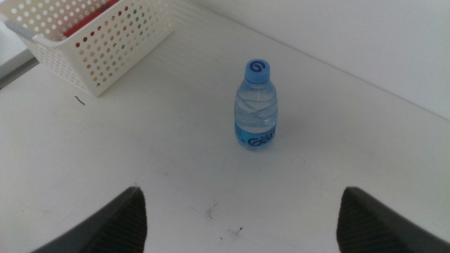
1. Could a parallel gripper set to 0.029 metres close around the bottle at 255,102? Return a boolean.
False
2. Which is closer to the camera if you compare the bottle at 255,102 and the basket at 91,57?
The bottle
